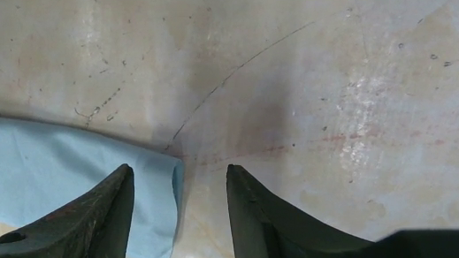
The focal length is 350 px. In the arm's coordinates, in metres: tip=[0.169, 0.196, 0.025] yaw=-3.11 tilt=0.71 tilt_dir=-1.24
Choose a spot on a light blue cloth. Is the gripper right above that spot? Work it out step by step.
Light blue cloth: at (19, 170)
Where the gripper would land: (191, 159)
Gap right in the image ≈ -0.094 m
Gap up in the image ≈ -0.013 m
Image right, in the arm's axes = (cos(yaw), sin(yaw)) = (cos(-3.11), sin(-3.11)) = (-1.000, -0.032)
Image up, in the arm's axes = (-sin(yaw), cos(yaw)) = (0.032, -1.000)
Move = gap right × image right + gap up × image up = -0.094 × (-1.000, -0.032) + (-0.013) × (0.032, -1.000) = (0.094, 0.016) m
New position = tip + move = (0.169, 0.196) + (0.094, 0.016) = (0.263, 0.212) m
Distance to move = √(0.094² + 0.016²) = 0.095 m
Lined up (within 0.02 m)? 0.095 ≥ 0.02, so no
